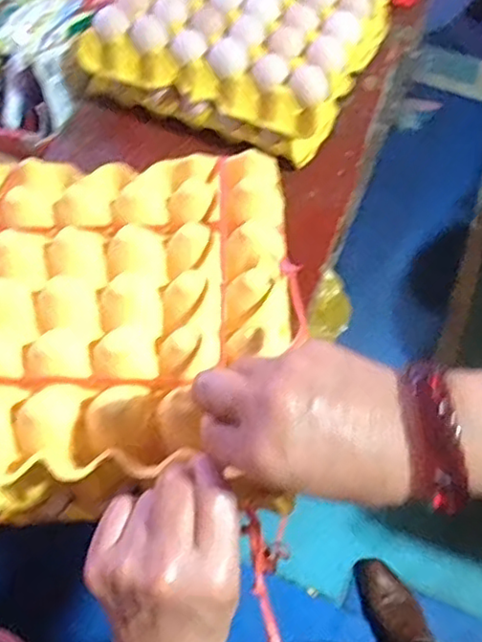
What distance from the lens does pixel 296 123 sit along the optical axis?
69.8 centimetres

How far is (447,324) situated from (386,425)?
1493 millimetres

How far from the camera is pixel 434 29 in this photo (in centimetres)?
208.7

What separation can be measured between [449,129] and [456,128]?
1.33 inches

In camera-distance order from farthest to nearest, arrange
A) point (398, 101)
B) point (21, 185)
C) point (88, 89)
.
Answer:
1. point (398, 101)
2. point (88, 89)
3. point (21, 185)

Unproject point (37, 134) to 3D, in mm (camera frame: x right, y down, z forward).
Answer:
(-259, -237, 801)

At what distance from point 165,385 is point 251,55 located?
0.429 metres

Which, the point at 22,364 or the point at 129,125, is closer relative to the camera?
the point at 22,364

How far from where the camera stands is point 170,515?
340 mm

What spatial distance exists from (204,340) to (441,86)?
1988mm

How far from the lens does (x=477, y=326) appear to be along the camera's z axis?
1.713 meters

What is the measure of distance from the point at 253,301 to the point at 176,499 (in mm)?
192

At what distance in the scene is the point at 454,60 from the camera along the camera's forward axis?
2129 mm

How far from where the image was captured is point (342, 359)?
331 millimetres

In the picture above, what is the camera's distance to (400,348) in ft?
5.651

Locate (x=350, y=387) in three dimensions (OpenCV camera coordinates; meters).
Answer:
(0.055, 0.034, 0.323)

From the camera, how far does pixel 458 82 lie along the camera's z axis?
215.0cm

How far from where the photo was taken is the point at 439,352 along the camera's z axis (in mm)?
1719

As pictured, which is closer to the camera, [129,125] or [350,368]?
[350,368]

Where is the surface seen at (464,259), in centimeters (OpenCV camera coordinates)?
(60.1, -16.5, 170.9)

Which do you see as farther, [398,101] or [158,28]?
[398,101]

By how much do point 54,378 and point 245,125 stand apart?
383 mm

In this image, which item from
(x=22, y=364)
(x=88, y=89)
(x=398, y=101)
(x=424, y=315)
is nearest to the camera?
(x=22, y=364)
